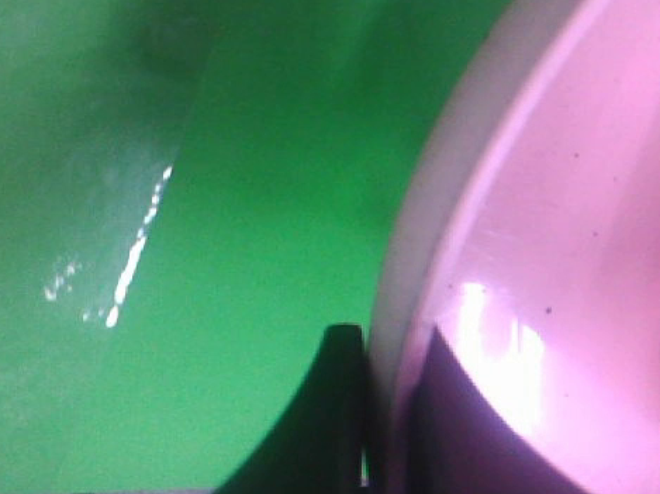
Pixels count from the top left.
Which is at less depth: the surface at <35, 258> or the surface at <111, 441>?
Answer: surface at <35, 258>
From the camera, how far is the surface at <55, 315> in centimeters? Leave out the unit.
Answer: 16.3
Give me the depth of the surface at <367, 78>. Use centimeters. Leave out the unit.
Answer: 16.5
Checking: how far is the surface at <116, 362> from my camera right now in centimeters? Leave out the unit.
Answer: 17.7
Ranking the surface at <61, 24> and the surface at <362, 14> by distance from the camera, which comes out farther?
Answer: surface at <362, 14>
